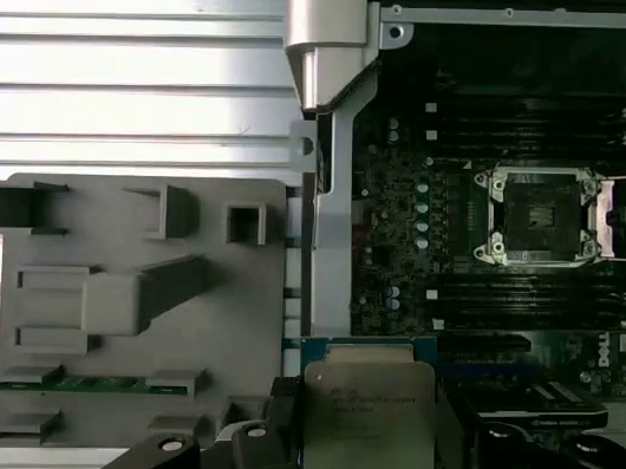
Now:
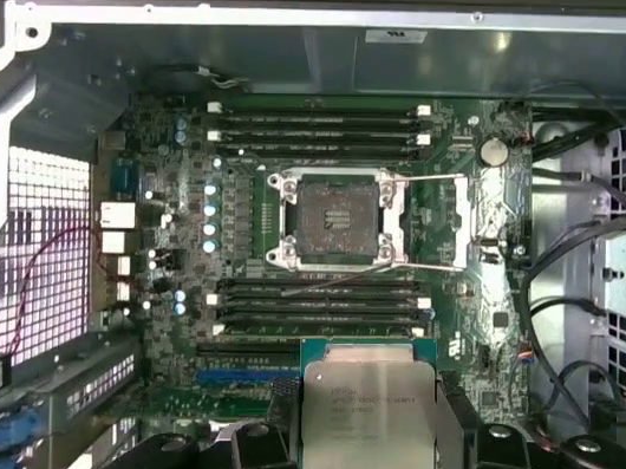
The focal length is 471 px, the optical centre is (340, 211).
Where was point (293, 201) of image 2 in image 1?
[500, 199]
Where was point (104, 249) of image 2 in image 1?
hidden
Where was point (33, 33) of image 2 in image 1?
[395, 33]
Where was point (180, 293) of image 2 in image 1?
[394, 289]
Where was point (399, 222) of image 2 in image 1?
[606, 219]
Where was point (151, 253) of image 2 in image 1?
[368, 249]
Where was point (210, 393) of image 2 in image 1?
hidden
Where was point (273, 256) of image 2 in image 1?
[480, 253]
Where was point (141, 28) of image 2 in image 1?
[485, 30]
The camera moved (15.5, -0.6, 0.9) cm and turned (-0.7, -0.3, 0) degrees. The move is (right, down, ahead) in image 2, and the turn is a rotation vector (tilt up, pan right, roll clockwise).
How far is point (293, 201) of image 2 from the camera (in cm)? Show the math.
In image 1: (500, 199)
Lens distortion: small
With the camera's turn undone = (500, 199) rotated by (0.7, 0.3, 0) degrees = (503, 193)
Disparity in x = 503 − 293 = 210 px
Pixels from centre = 503 − 340 = 163 px
Depth = (focal length × move right − pixels from centre × move ahead) ÷ disparity = (471 × 15.5 − 163 × 0.9) ÷ 210 = (7300.5 − 146.7) ÷ 210 = 7153.8 ÷ 210 = 34.1 cm
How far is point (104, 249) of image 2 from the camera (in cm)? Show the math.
In image 1: hidden, so can't triangulate
Depth by eye ≈ 31.4 cm
